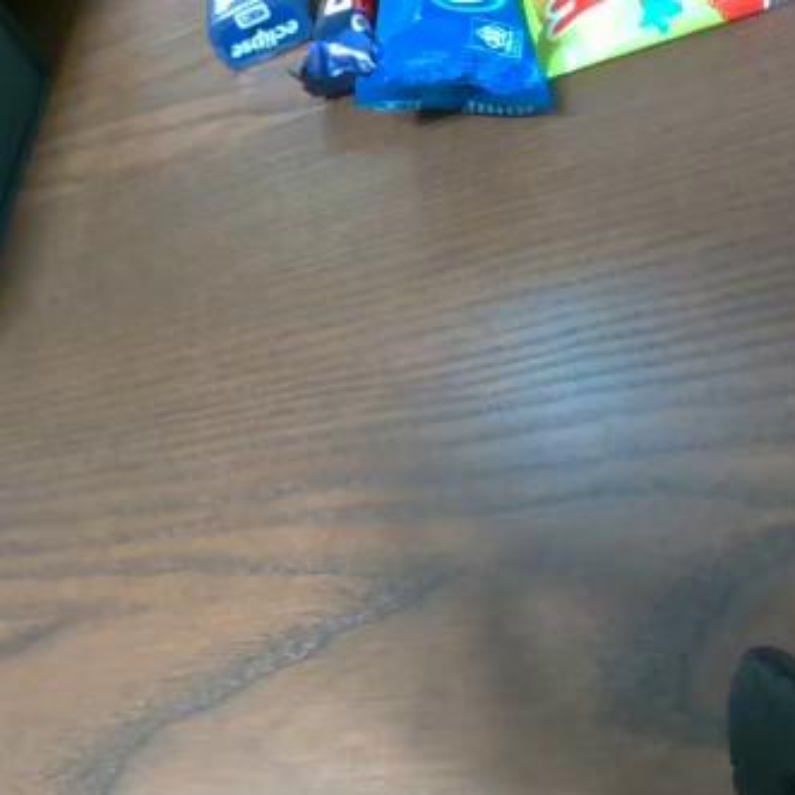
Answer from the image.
**Question:** Relative to the gripper, is the green packet at pixel 589,34 on the left?
Options: No | Yes
**Answer:** No

**Question:** Along the approach axis, how far is the green packet at pixel 589,34 ahead of the jaws?
Options: 21 centimeters | 80 centimeters | 10 centimeters | 41 centimeters
**Answer:** 21 centimeters

